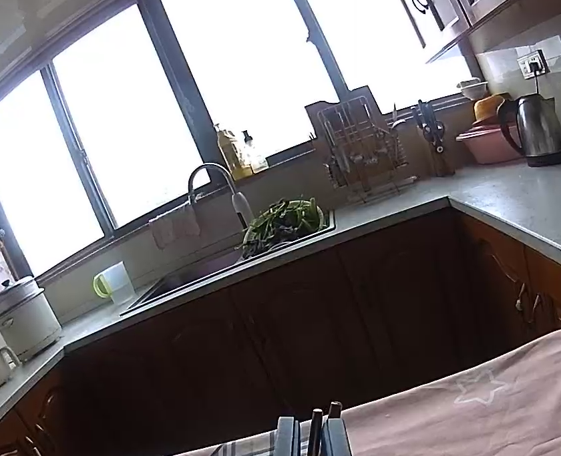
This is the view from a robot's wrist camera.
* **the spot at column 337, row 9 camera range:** 6 ft
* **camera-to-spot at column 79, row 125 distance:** 7 ft
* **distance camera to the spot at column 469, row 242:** 3 ft
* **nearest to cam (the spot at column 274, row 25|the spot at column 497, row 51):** The spot at column 497, row 51
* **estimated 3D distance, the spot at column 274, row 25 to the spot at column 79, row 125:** 4 ft
